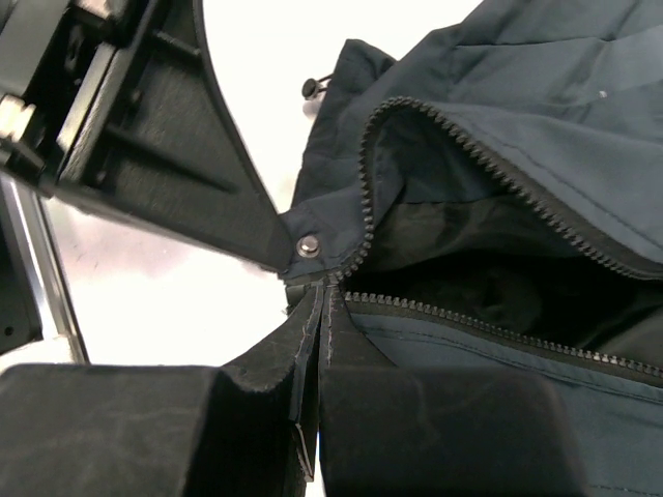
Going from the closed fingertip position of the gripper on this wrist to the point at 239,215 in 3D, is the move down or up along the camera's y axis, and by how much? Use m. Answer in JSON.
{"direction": "up", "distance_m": 0.029}

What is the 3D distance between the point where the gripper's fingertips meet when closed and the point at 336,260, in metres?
0.015

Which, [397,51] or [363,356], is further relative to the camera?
[397,51]

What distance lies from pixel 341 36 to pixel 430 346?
257mm

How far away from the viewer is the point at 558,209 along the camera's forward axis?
14.3cm

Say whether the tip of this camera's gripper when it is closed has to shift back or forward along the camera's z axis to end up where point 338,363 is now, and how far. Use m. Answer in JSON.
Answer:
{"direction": "back", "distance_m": 0.069}

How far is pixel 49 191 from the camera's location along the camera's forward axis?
11.0 cm

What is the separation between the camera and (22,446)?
0.030 metres

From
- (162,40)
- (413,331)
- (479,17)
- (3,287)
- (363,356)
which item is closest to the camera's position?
(363,356)

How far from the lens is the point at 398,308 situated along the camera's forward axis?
0.150m

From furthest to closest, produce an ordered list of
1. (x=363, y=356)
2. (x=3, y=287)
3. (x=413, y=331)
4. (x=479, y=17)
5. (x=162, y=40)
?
(x=3, y=287), (x=479, y=17), (x=413, y=331), (x=162, y=40), (x=363, y=356)

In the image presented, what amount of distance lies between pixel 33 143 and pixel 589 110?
23.7 centimetres

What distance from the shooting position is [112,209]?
11.7 centimetres

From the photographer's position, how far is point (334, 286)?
147mm

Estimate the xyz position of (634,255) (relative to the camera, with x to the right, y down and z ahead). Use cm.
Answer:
(10.4, 0.3, 14.2)

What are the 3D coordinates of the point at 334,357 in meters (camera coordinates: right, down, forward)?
(-0.001, 0.023, 0.084)

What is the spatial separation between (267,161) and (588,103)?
0.202m

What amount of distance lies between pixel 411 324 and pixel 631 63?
0.189m

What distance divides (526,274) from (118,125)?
0.219m

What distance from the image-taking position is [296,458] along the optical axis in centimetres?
6.6

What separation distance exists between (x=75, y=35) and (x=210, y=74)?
38 millimetres

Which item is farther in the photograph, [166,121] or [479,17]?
[479,17]

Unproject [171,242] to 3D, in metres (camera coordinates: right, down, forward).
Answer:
(-0.120, -0.003, 0.288)

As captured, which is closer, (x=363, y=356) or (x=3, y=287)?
(x=363, y=356)

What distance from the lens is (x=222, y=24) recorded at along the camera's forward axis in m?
0.316

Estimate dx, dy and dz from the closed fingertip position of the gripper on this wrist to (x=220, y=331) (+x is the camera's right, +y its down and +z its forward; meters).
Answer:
(-0.076, 0.040, 0.126)

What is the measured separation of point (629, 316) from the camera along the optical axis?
8.76 inches
